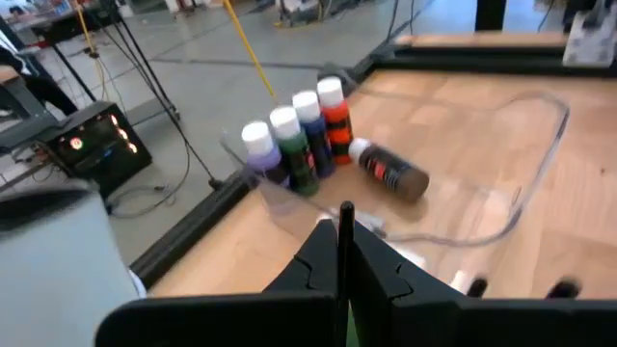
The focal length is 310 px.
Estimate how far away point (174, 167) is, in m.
2.10
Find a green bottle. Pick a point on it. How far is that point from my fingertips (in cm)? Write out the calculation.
Where the fingertips would meet: pixel (340, 231), depth ≈ 11.0 cm
Green bottle: pixel (290, 134), depth ≈ 31.3 cm
Forward = object depth - fingertip depth = 31.3 - 11.0 = 20.3 cm
Right of the fingertips ≈ -3.1 cm
Down from the fingertips ≈ -6.1 cm
Straight-line distance = sqrt(forward^2 + right^2 + down^2) = sqrt(20.3^2 + (-3.1)^2 + (-6.1)^2) = 21.4 cm
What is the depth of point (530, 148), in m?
0.34
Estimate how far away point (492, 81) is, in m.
0.47
